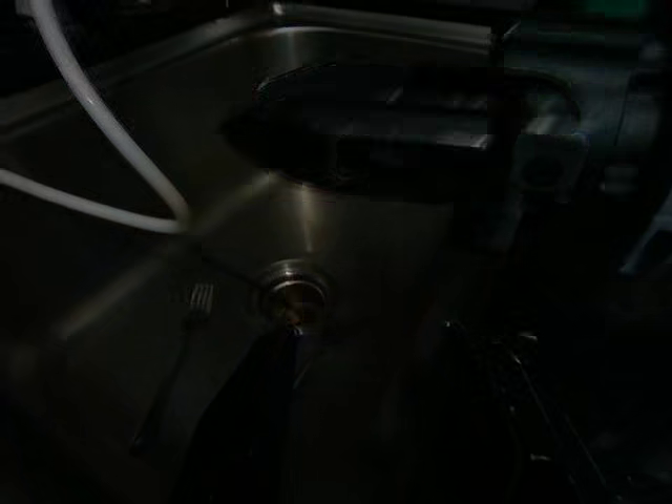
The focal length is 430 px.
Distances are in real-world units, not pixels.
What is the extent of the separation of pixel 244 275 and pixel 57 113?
21.4 cm

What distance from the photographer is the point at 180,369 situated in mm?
359

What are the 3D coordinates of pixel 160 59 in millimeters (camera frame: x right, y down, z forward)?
(-172, -183, 397)

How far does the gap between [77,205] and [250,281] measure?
0.638 ft

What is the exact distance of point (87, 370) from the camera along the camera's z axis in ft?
1.15

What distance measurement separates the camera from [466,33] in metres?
0.44

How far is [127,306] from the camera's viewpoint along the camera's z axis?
1.291ft

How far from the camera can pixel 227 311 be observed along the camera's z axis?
0.41 metres

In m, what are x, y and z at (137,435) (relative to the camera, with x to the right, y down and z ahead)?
(-0.155, 0.138, 0.319)

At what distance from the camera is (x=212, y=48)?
1.437 feet

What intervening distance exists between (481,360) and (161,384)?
328 mm

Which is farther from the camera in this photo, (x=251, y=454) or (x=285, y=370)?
(x=285, y=370)

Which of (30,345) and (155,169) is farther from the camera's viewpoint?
(30,345)

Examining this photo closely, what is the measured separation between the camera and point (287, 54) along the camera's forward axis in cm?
50.0

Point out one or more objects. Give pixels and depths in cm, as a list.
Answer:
- fork (173,368): 35.9 cm
- drain (295,293): 43.6 cm

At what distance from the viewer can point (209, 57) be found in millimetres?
436

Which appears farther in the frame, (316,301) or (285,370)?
(316,301)

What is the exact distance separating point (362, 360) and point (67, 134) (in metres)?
0.31
